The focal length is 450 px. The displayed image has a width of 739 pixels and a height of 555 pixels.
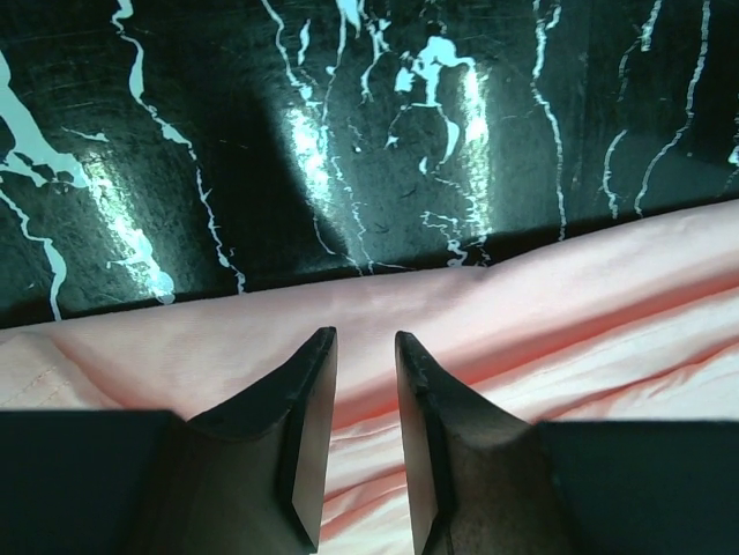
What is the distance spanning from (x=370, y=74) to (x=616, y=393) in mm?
223

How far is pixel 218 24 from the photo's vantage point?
5.10 inches

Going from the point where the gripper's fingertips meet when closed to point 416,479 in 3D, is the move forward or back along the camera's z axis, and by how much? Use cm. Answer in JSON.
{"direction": "back", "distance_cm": 5.8}

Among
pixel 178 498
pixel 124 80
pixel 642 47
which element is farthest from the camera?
pixel 642 47

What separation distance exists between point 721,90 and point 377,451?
22.6 centimetres

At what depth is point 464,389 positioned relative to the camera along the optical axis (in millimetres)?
94

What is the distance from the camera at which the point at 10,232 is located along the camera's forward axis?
0.444 feet

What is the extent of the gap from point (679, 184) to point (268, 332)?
0.203m

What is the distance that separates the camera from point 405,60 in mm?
150

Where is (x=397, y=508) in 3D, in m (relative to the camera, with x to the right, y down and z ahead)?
(0.014, 0.121, 0.240)

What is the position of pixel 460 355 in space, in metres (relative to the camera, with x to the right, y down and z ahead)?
(0.041, 0.034, 0.209)

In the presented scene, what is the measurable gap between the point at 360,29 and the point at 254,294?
0.097 meters

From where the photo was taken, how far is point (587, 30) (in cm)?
16.6

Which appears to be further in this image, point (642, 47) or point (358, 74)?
point (642, 47)

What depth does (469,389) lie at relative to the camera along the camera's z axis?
0.094 m

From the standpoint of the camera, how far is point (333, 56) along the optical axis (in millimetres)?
143

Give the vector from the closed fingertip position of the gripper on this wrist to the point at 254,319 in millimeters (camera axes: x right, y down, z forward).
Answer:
(-42, -5, 22)

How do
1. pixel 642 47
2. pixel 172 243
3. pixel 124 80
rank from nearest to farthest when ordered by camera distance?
pixel 124 80, pixel 172 243, pixel 642 47

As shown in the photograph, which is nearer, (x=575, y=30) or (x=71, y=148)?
(x=71, y=148)

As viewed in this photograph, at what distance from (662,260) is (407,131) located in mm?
157

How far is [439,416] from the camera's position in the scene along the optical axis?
78 mm

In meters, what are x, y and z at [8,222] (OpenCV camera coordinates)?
(-0.109, -0.018, 0.134)

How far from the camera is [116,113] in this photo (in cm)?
13.1

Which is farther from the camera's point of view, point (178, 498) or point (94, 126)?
point (94, 126)

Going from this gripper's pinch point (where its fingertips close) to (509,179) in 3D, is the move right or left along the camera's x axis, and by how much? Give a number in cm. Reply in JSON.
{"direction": "right", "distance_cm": 5.8}

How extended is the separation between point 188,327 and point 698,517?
6.33 inches

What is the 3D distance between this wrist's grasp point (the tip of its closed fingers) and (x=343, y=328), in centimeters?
3.6
